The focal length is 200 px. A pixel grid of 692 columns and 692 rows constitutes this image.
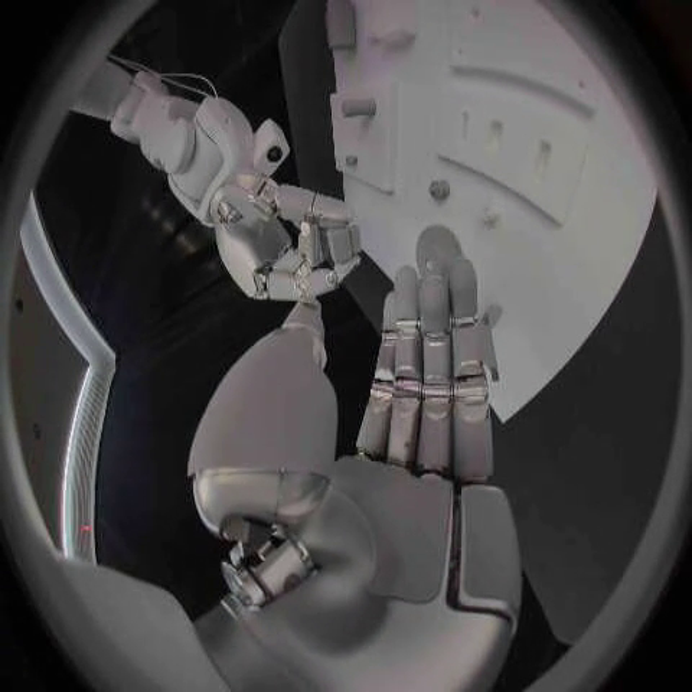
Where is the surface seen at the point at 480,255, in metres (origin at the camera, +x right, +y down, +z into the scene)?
(0.116, -0.064, 0.145)

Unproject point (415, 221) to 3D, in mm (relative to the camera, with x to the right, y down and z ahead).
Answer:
(76, -116, 203)

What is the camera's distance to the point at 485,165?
99 mm

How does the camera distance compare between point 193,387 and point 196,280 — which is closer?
point 193,387

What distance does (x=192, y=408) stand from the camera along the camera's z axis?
0.79 metres

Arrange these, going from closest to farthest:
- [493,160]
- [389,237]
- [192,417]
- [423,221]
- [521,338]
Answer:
1. [493,160]
2. [521,338]
3. [423,221]
4. [389,237]
5. [192,417]

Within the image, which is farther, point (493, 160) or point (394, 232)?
point (394, 232)

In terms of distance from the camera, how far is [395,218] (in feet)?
0.76

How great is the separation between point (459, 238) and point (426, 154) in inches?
2.89

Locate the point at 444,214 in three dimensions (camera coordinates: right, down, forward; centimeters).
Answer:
(9.2, -10.3, 16.2)

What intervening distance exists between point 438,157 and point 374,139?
9.0 centimetres

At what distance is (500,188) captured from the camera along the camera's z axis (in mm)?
102

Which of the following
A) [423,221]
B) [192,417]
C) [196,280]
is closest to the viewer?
[423,221]

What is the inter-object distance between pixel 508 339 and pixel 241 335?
3.858ft

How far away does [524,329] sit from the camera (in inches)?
5.04

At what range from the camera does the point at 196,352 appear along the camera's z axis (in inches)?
39.82

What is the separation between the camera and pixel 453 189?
141 mm

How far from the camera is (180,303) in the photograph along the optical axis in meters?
1.35

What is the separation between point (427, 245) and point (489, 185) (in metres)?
0.08

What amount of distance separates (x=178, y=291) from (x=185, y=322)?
0.29 metres

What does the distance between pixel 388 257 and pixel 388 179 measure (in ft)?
0.34

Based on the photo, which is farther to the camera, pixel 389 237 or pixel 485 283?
pixel 389 237

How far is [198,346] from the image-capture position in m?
1.04
